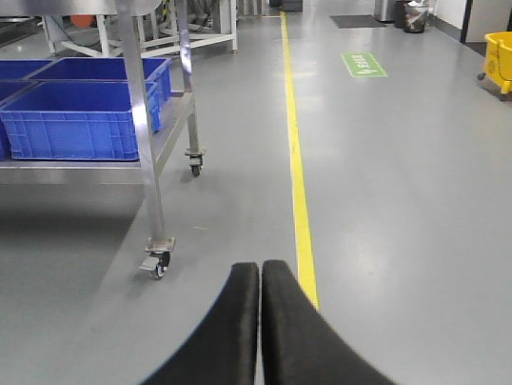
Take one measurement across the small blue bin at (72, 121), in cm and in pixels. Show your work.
True span ≈ 40.1 cm
Opposite edges: (3, 121), (132, 121)
Apparent span = 132 − 3 = 129 px
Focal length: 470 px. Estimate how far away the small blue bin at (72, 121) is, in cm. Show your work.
Distance = focal length × true span / apparent span = 470 × 40.1 / 129 = 146.1 cm
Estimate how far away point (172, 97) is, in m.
2.002
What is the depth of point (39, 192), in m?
2.105
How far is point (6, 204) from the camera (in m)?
2.018
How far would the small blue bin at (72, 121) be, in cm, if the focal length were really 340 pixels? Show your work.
Distance = focal length × true span / apparent span = 340 × 40.1 / 129 = 105.7 cm
